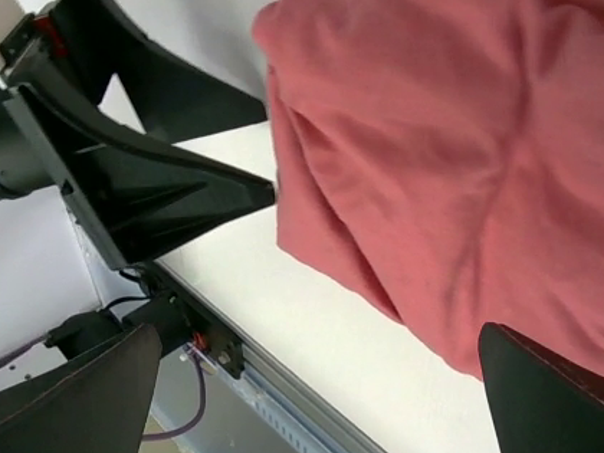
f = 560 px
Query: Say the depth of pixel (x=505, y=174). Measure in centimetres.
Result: 20.4
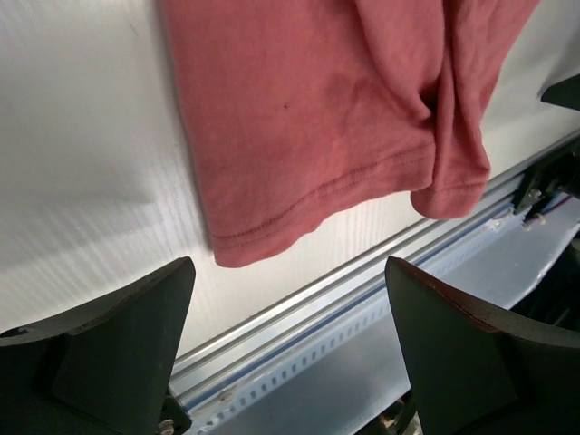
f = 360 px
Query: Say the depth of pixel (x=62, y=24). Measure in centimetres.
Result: 10.6
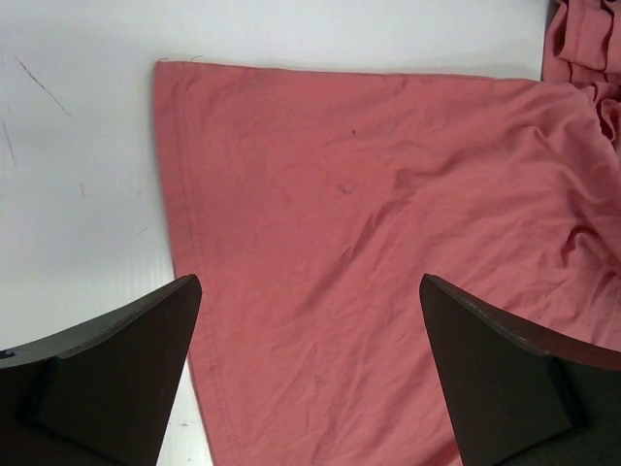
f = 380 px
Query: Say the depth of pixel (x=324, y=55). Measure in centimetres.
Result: 30.1
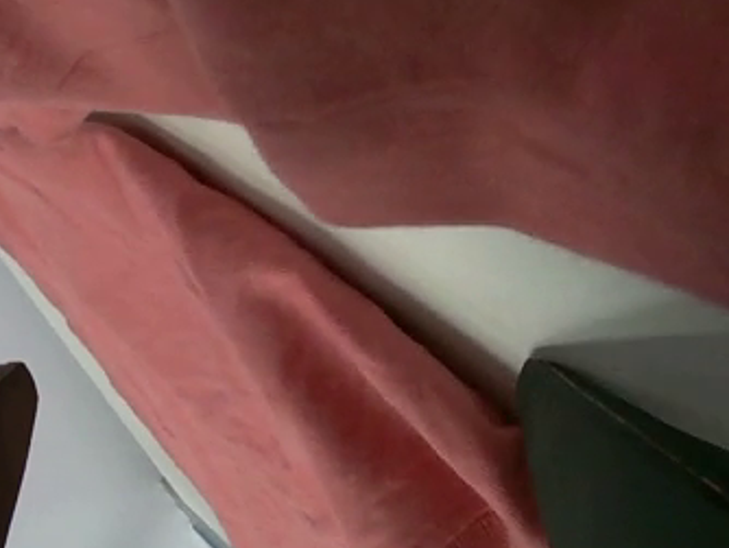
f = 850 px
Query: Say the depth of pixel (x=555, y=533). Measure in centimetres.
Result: 13.6
